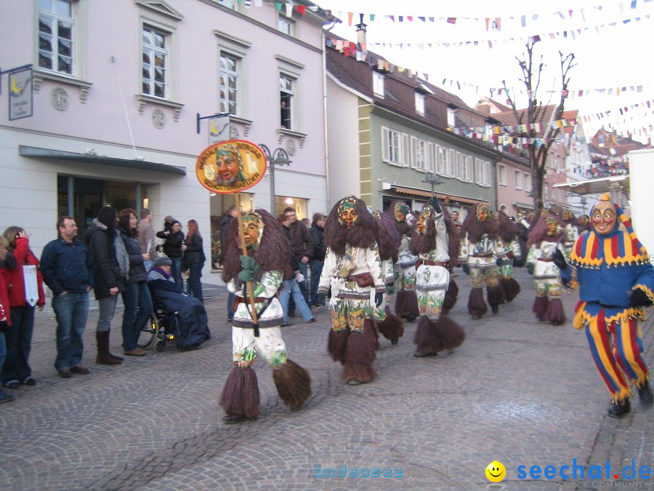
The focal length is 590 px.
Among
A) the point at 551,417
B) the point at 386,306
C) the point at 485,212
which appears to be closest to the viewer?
the point at 551,417

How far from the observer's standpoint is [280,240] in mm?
4992

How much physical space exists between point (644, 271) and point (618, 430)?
1.18 meters

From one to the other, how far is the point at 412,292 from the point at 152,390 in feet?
16.5

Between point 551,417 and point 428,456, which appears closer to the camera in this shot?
point 428,456

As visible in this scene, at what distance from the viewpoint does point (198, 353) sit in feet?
25.3

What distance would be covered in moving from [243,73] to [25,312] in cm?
1222

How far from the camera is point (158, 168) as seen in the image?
13516 mm

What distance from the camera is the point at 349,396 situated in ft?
17.8

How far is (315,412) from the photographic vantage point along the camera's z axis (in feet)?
16.3

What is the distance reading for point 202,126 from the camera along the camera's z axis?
50.9ft

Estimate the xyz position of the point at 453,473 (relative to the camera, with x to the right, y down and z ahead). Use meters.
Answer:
(0.77, 1.39, 3.60)

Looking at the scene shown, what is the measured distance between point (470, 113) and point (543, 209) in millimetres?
27381

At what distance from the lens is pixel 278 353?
485cm

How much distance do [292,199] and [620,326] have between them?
15.0 m

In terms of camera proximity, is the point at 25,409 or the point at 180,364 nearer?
the point at 25,409

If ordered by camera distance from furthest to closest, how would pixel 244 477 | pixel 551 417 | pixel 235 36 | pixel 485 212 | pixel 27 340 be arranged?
1. pixel 235 36
2. pixel 485 212
3. pixel 27 340
4. pixel 551 417
5. pixel 244 477

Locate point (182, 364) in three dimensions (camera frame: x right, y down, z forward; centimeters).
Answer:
(-174, 143, 713)

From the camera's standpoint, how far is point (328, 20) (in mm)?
20281

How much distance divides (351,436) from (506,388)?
1882 millimetres

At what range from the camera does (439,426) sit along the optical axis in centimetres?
444

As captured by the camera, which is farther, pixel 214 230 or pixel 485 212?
pixel 214 230

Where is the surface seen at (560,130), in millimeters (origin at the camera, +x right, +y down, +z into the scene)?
(9227, -4535, 23328)
